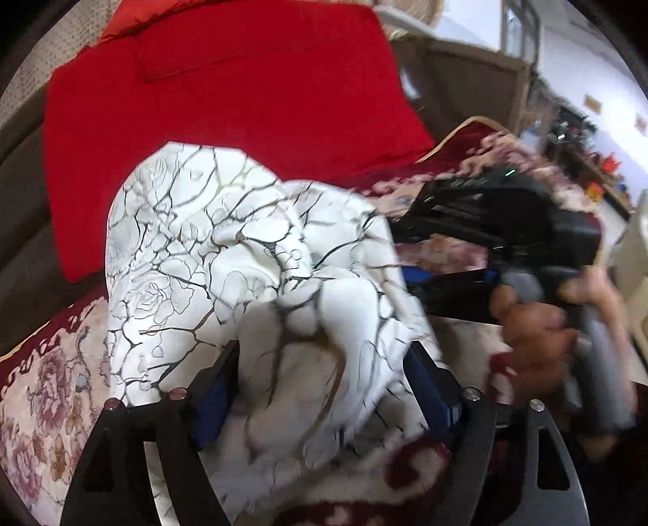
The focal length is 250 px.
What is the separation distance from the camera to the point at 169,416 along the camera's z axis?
0.201 ft

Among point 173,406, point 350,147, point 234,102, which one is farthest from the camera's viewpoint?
point 350,147

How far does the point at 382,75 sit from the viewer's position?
419 millimetres

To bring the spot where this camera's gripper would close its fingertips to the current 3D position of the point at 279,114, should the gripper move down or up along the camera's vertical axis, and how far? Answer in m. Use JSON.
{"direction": "up", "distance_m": 0.325}

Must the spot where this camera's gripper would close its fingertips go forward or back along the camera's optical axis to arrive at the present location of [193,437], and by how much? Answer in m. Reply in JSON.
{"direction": "back", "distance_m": 0.071}

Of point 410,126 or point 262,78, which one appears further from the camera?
point 410,126

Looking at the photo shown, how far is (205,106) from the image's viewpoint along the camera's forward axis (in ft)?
1.045

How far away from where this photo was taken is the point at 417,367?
0.097m

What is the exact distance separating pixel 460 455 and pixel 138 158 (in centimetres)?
47.6

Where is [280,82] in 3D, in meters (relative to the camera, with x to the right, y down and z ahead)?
(-0.078, -0.364, 0.354)

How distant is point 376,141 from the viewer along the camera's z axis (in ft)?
1.426

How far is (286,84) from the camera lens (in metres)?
0.358

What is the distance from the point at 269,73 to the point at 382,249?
43.4 cm

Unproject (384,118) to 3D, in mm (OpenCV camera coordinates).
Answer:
(131, -339, 439)

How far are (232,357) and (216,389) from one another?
20 millimetres

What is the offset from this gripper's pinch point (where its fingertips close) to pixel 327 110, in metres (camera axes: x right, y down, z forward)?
(0.008, -0.352, 0.265)

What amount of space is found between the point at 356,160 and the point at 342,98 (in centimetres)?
14.1

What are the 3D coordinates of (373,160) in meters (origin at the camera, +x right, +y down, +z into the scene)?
(0.096, -0.227, 0.435)

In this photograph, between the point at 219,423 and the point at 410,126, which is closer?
the point at 219,423

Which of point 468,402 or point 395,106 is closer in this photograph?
point 468,402

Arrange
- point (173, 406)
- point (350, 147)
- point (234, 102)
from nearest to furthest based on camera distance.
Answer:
point (173, 406), point (234, 102), point (350, 147)

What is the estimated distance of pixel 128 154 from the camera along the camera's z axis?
27.5 centimetres

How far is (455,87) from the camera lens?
1.692ft

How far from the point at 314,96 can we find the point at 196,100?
0.218m

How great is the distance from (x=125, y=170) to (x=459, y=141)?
2.177 ft

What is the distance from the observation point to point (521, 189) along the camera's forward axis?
0.298ft

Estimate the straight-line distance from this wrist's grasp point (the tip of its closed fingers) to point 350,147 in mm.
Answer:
407
